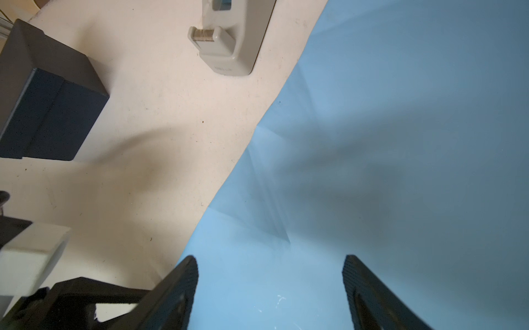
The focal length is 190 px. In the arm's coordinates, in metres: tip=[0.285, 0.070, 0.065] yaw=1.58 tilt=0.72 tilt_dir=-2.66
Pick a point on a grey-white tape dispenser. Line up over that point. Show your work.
Grey-white tape dispenser: pixel (229, 43)
Going straight down, the gripper lands at: (295, 241)
Gap right in the picture ≈ -0.046 m
Gap up in the picture ≈ 0.154 m
Picture right, in the arm's axes = (cos(yaw), sin(yaw)) = (cos(1.58), sin(1.58)) = (-0.009, 1.000)
Picture up, in the arm's axes = (-sin(yaw), cos(yaw)) = (-1.000, -0.009)
Move = gap right × picture right + gap up × picture up = -0.046 × (-0.009, 1.000) + 0.154 × (-1.000, -0.009) = (-0.154, -0.047) m
New position = tip + move = (0.285, 0.070) + (-0.154, -0.047) = (0.131, 0.023) m
Distance to move = √((-0.154)² + (-0.047)²) = 0.161 m
Lined up to begin with (within 0.02 m)? 0.161 ≥ 0.02, so no
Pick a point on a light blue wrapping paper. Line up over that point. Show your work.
Light blue wrapping paper: pixel (372, 143)
Going straight down, the gripper lands at: (295, 241)
Gap right in the picture ≈ 0.059 m
Gap up in the picture ≈ 0.069 m
Picture right, in the arm's axes = (cos(yaw), sin(yaw)) = (cos(1.58), sin(1.58)) = (-0.009, 1.000)
Picture up, in the arm's axes = (-sin(yaw), cos(yaw)) = (-1.000, -0.009)
Move = gap right × picture right + gap up × picture up = 0.059 × (-0.009, 1.000) + 0.069 × (-1.000, -0.009) = (-0.070, 0.058) m
New position = tip + move = (0.285, 0.070) + (-0.070, 0.058) = (0.215, 0.128) m
Distance to move = √((-0.070)² + 0.058²) = 0.091 m
Lined up to begin with (within 0.02 m)? 0.091 ≥ 0.02, so no
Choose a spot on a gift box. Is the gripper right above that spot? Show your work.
Gift box: pixel (48, 109)
Going straight down, the gripper lands at: (295, 241)
Gap right in the picture ≈ -0.321 m
Gap up in the picture ≈ 0.139 m
Picture right, in the arm's axes = (cos(yaw), sin(yaw)) = (cos(1.58), sin(1.58)) = (-0.009, 1.000)
Picture up, in the arm's axes = (-sin(yaw), cos(yaw)) = (-1.000, -0.009)
Move = gap right × picture right + gap up × picture up = -0.321 × (-0.009, 1.000) + 0.139 × (-1.000, -0.009) = (-0.136, -0.322) m
New position = tip + move = (0.285, 0.070) + (-0.136, -0.322) = (0.149, -0.252) m
Distance to move = √((-0.136)² + (-0.322)²) = 0.350 m
Lined up (within 0.02 m)? 0.350 ≥ 0.02, so no
